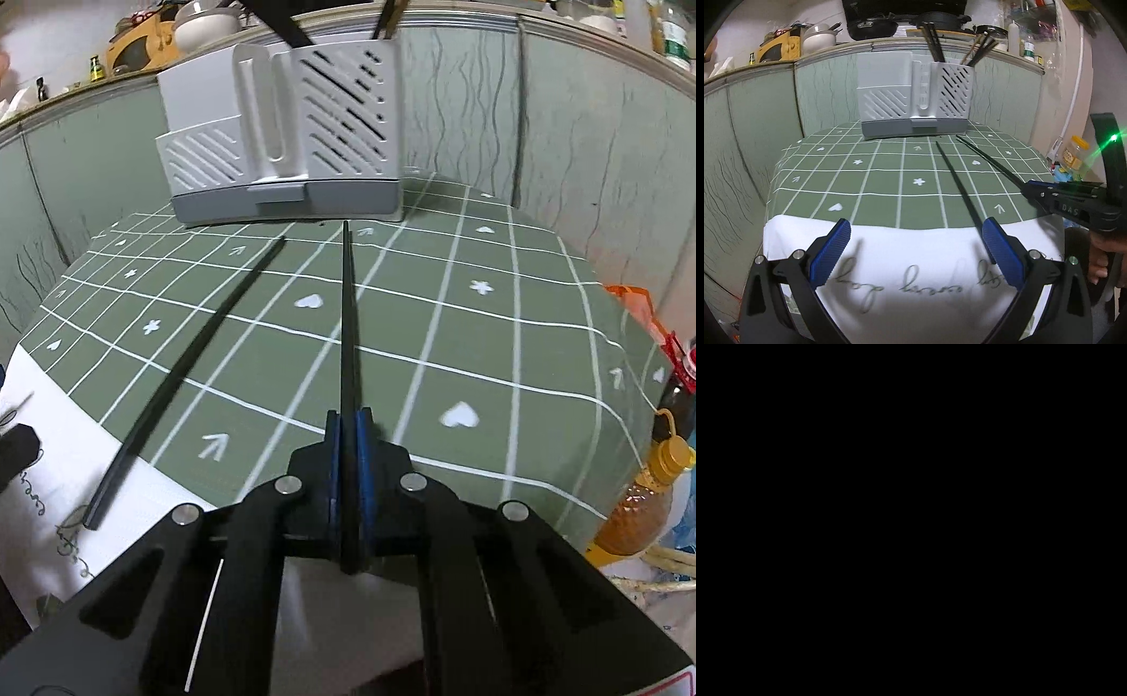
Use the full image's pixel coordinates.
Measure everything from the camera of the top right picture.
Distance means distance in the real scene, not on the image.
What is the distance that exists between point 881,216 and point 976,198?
11.6 cm

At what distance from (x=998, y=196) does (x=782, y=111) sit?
3.020 feet

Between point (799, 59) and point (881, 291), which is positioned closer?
point (881, 291)

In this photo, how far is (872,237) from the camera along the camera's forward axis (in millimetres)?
143

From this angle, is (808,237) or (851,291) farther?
(808,237)

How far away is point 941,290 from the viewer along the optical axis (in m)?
0.10

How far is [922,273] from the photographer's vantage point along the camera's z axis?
4.59 inches

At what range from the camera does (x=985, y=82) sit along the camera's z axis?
2.032 ft

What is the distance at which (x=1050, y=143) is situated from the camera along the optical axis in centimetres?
62.2

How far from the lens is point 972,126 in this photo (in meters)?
0.44

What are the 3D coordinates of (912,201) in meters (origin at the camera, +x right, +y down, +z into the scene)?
(-0.004, 0.029, 0.186)

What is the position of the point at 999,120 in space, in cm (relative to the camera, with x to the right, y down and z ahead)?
(43.1, -28.5, 73.0)

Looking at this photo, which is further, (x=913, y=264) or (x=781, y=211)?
(x=781, y=211)

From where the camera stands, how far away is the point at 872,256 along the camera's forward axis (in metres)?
0.13

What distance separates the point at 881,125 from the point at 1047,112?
0.86 m

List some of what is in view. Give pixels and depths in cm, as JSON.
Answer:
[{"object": "white printed cloth", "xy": [916, 251], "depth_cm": 13.4}]

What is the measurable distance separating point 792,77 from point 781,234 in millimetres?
885

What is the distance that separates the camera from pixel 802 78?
580 mm
